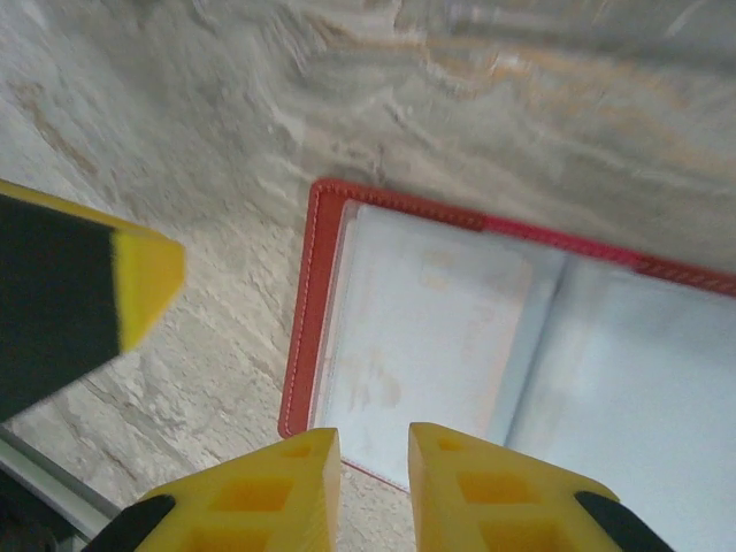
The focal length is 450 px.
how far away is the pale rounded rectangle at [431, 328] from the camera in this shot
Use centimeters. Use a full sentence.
The estimated depth of the pale rounded rectangle at [431, 328] from the camera is 14.3 centimeters.
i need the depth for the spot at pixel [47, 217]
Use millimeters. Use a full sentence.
The estimated depth of the spot at pixel [47, 217] from the camera is 105 millimeters.
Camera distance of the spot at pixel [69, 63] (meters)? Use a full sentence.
Looking through the camera, the spot at pixel [69, 63] is about 0.198 meters away.
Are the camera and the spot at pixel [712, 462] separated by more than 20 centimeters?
no
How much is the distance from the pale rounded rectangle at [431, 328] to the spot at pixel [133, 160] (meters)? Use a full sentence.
The pale rounded rectangle at [431, 328] and the spot at pixel [133, 160] are 0.148 meters apart.
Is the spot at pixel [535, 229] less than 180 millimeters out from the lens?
yes
